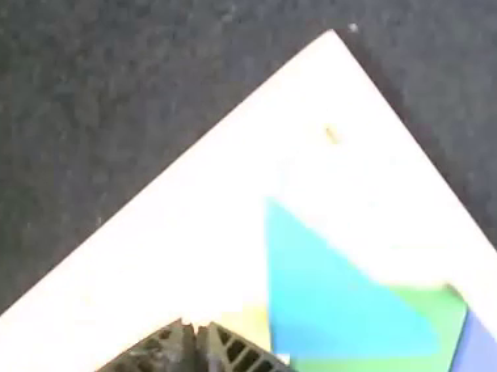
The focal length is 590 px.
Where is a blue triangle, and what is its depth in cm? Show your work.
Pixel: (331, 312)
Edge pixels: (292, 355), (357, 269)
Apparent span = √((357 − 292)² + (355 − 269)²) = 108 px
Actual span ≈ 2.7 cm
Distance = focal length × actual span ÷ apparent span = 590 × 2.7 ÷ 108 = 14.8 cm
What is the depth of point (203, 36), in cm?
11.8
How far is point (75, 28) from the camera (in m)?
0.12
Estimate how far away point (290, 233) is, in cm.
13.4
